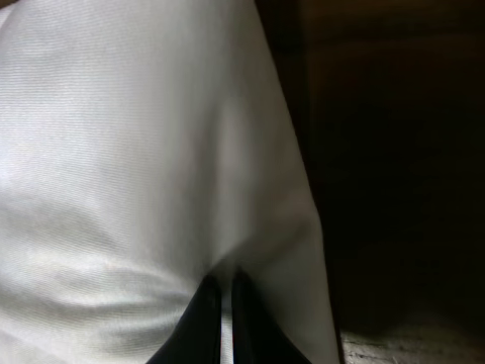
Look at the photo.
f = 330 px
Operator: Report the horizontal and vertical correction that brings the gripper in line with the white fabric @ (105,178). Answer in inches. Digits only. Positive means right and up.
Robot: [-1.4, 1.2]
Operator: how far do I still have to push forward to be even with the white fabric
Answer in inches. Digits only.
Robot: 0.7
